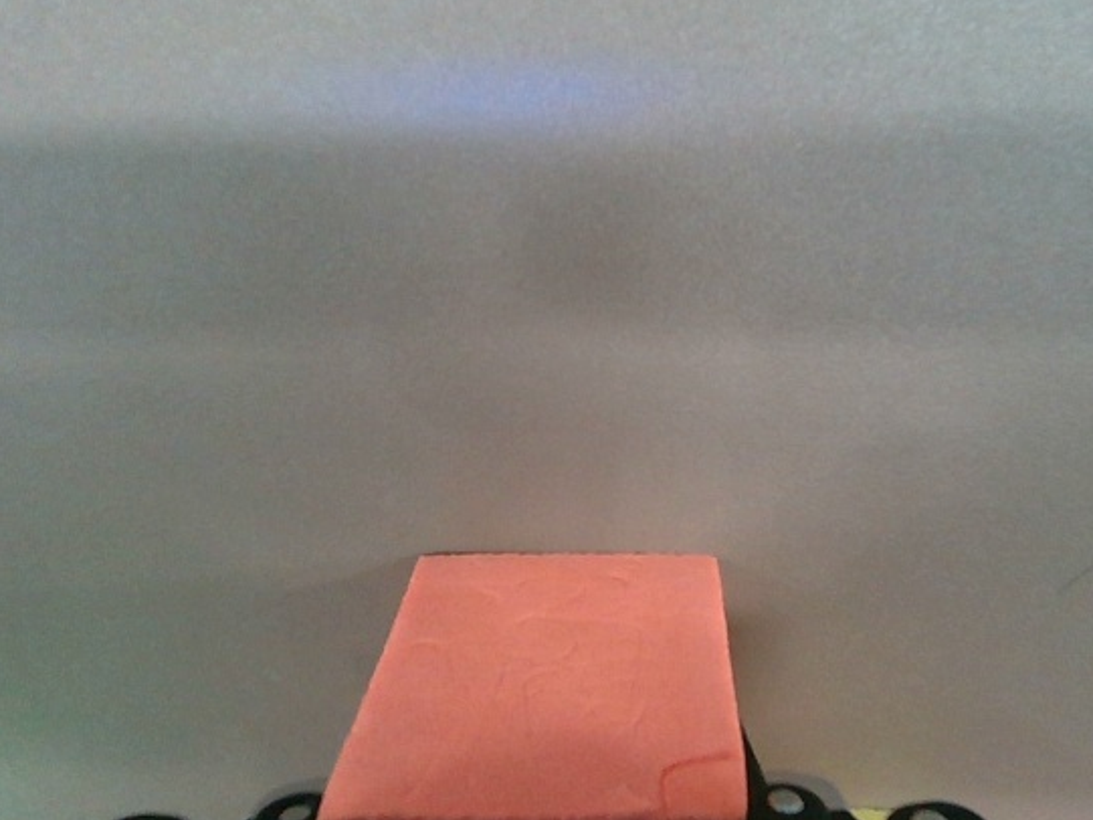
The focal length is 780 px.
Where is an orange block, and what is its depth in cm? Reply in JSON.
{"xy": [540, 764], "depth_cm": 10.7}
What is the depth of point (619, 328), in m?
0.137
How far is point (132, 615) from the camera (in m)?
0.169
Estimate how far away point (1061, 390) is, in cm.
13.8
